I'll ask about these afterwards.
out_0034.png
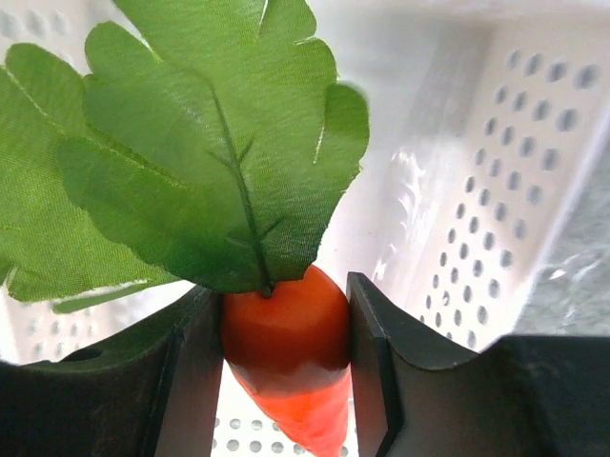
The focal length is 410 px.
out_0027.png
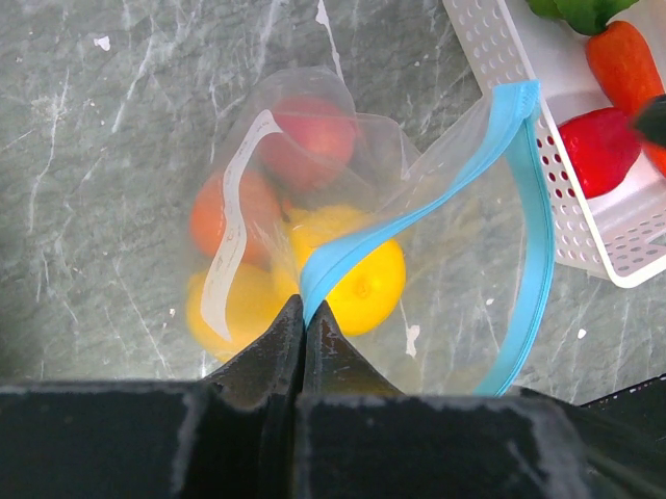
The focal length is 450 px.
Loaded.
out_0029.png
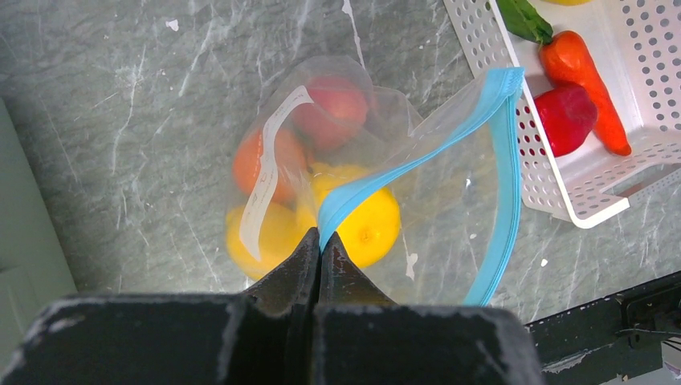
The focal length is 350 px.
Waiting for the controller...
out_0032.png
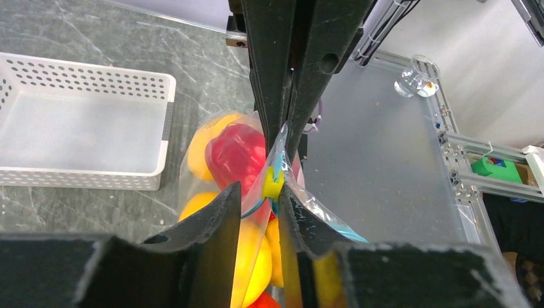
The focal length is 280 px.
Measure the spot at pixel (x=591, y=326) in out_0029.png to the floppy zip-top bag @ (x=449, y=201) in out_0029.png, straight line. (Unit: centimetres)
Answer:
26.7 centimeters
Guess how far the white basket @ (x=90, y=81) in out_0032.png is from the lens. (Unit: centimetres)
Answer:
50.5 centimeters
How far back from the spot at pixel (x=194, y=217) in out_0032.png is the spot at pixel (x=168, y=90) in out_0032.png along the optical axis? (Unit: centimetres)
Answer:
44.3 centimeters
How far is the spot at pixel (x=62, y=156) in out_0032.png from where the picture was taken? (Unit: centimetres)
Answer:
47.1 centimeters
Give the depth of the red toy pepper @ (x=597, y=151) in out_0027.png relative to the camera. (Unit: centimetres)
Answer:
35.7 centimeters
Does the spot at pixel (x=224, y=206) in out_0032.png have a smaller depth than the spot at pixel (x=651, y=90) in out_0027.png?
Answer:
yes
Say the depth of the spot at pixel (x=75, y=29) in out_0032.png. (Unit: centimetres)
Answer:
61.2 centimeters
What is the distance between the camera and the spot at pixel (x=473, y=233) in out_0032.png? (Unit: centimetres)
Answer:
62.3 centimeters
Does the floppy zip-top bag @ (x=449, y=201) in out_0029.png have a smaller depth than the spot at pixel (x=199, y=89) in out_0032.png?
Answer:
yes
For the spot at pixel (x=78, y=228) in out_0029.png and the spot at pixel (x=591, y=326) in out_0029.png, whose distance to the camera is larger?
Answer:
the spot at pixel (x=591, y=326) in out_0029.png
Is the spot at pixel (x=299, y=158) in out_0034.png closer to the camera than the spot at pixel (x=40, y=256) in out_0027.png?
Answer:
yes
